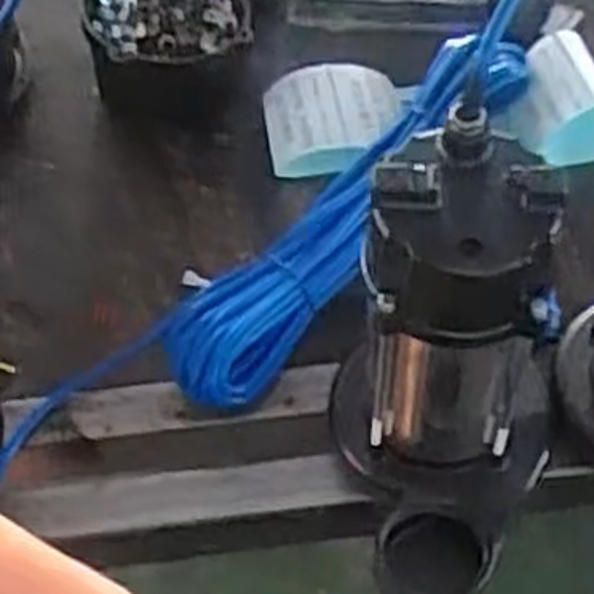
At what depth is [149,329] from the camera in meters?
0.773

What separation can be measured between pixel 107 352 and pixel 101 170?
0.608ft

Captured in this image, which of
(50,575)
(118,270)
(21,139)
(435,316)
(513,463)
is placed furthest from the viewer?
(21,139)

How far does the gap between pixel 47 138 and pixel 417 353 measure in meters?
0.437

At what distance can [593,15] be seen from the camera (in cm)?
91.2

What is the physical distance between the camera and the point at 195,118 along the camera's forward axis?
0.855 metres

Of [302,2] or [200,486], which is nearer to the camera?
[200,486]

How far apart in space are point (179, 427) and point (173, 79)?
0.858 feet

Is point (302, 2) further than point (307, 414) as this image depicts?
Yes

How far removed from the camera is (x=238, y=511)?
70.9cm

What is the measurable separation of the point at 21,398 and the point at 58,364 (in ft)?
0.112

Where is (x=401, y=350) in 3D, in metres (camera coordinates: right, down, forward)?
(0.054, 0.028, 0.591)

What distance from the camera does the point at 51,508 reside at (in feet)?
2.301

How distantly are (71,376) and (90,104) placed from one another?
0.239 m

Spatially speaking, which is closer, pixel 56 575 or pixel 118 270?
pixel 56 575

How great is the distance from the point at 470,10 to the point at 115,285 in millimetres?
367

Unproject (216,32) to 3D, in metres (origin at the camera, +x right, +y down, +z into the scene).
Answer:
(-0.060, -0.198, 0.866)

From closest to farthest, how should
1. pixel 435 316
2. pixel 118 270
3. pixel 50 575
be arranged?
pixel 50 575 → pixel 435 316 → pixel 118 270

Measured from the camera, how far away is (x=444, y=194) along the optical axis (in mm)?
547

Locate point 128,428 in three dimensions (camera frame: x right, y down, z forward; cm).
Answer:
(-11.0, 8.6, 74.7)

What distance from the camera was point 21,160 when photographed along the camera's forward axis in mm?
915

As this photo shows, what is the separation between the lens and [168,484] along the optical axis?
2.356 feet

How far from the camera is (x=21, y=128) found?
0.917m
